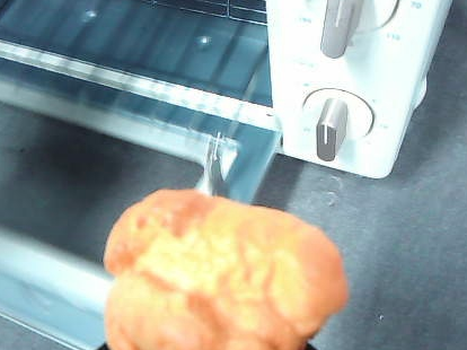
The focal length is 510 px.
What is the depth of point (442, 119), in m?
0.339
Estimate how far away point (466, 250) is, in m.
0.298
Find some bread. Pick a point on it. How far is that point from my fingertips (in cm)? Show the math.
Where the fingertips would meet: pixel (207, 346), depth: about 12.3 cm
Bread: pixel (217, 305), depth: about 9.2 cm
Ahead = object depth - fingertip depth = 9.2 - 12.3 = -3.1 cm
Right of the fingertips: about 0.2 cm
Down from the fingertips: about -1.5 cm
Total distance = sqrt(ahead^2 + right^2 + down^2) = sqrt((-3.1)^2 + 0.2^2 + (-1.5)^2) = 3.4 cm
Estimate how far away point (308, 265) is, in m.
0.096
